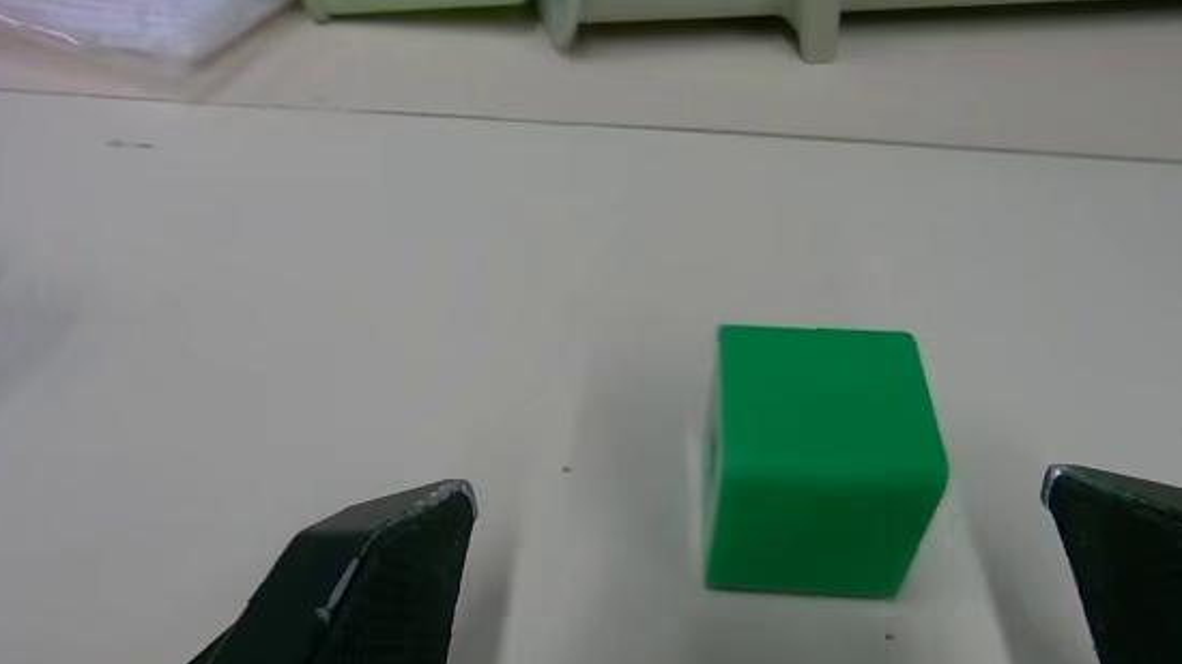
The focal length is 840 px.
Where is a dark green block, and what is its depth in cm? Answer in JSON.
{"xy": [824, 458], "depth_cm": 9.7}
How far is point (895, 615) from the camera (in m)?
0.113
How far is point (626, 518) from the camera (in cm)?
12.3
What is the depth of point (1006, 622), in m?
0.113
